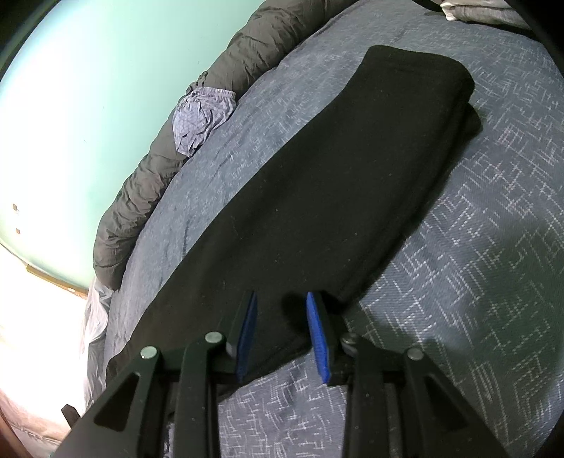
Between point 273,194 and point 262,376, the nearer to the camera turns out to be point 262,376.
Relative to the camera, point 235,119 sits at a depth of 49.8 cm.
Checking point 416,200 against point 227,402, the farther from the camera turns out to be point 227,402.
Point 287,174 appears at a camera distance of 17.3 cm.
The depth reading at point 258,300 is 15.4 cm.
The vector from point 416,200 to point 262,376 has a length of 15.8 cm.
